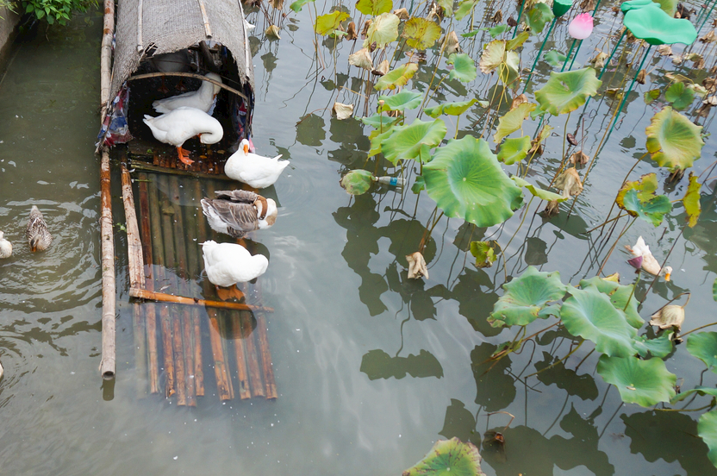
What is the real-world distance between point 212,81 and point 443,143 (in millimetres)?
3118

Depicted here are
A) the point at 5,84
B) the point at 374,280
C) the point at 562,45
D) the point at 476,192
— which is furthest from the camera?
the point at 562,45

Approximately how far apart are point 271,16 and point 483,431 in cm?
745

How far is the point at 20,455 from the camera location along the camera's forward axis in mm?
3338

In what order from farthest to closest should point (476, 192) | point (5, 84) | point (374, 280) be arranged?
1. point (5, 84)
2. point (374, 280)
3. point (476, 192)

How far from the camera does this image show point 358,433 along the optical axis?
388 centimetres

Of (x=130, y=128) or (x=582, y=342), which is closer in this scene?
(x=582, y=342)

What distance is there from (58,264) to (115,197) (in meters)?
1.00

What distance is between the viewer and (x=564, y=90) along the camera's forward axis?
5075 mm

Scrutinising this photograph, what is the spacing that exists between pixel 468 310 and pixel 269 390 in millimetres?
2059

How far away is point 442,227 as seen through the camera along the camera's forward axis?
18.8 ft

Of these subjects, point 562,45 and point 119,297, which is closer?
point 119,297

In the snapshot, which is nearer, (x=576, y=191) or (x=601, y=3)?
(x=576, y=191)

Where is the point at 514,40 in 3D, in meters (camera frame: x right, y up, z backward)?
(1.86, 2.34, -6.12)

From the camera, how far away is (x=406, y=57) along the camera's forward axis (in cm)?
862

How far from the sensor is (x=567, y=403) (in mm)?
4330

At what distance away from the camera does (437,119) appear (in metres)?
4.82

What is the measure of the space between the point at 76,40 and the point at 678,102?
28.0 ft

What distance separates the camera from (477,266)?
16.9 feet

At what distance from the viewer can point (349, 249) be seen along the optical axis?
5.32 metres

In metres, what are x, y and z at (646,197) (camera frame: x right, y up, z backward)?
(2.74, 0.39, -4.93)

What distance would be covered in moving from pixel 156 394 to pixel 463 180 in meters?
2.91

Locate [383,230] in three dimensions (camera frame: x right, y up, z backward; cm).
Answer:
(28, 8, -564)
